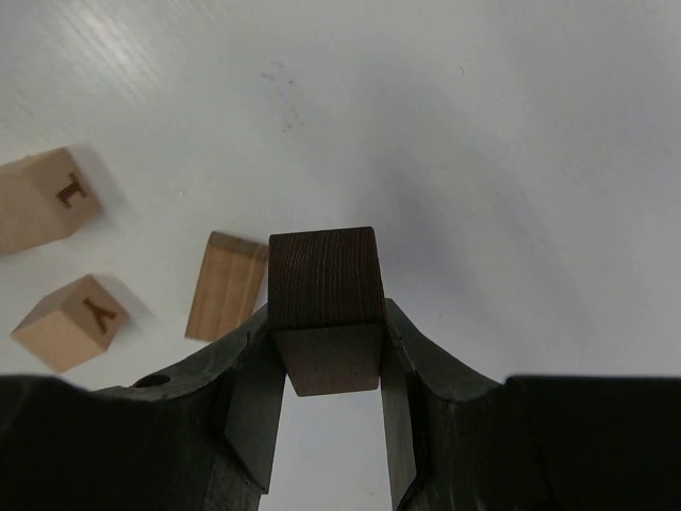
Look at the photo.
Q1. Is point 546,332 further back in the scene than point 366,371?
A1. yes

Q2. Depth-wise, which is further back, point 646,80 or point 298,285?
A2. point 646,80

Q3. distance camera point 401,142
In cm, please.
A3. 19.3

